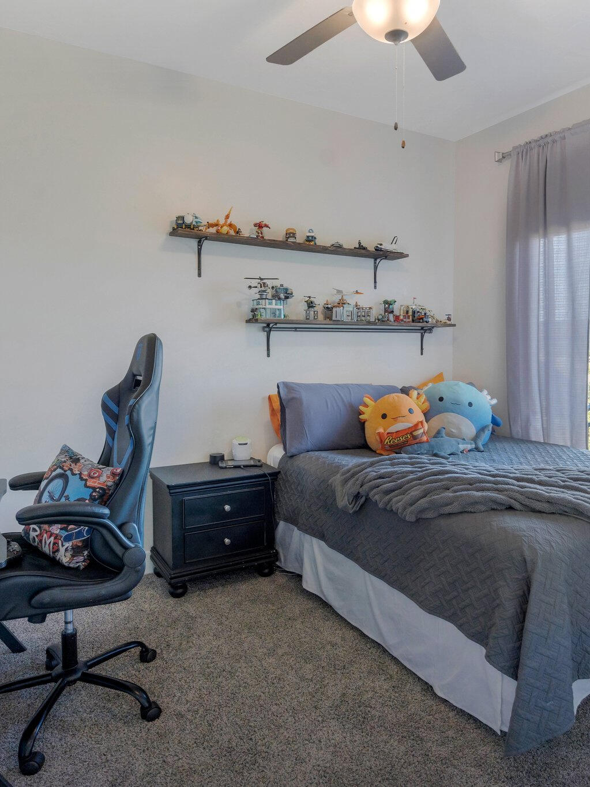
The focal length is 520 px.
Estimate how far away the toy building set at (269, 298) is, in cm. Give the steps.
Opposite edges: (250, 289), (293, 290)
Physical size ~ 25.0 cm
Size in pixels = sqrt((293 - 250)**2 + (290 - 289)**2) = 43 px
Depth = focal length * physical size / size in pixels = 520 * 25.0 / 43 = 302.3 cm
